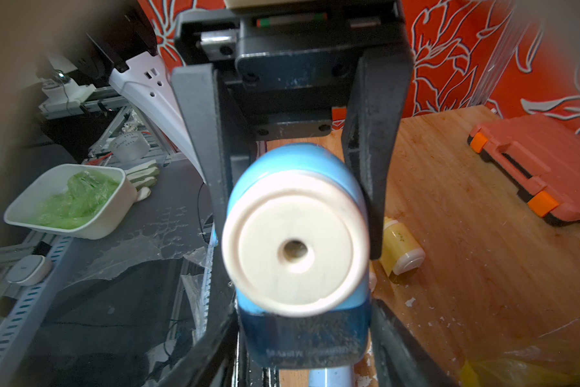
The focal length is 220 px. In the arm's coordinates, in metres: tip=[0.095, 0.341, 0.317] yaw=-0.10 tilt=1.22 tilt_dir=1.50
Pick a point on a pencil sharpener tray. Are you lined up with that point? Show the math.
Pencil sharpener tray: at (305, 339)
Going straight down, the gripper lands at: (305, 313)
Gap right in the picture ~ 0.001 m
Gap up in the picture ~ -0.011 m
Picture right, in the arm's axes = (cos(yaw), sin(yaw)) = (cos(-0.10), sin(-0.10)) = (0.995, -0.100)
Picture up, in the arm's axes = (-sin(yaw), cos(yaw)) = (0.100, 0.995)
Move = gap right * picture right + gap up * picture up = 0.001 * (0.995, -0.100) + (-0.011) * (0.100, 0.995) = (0.000, -0.011) m
New position = tip + move = (0.095, 0.341) + (0.000, -0.011) = (0.095, 0.330) m
Length of the move = sqrt(0.000**2 + (-0.011)**2) = 0.011 m
Lined up (within 0.02 m)? 0.011 < 0.02, so yes
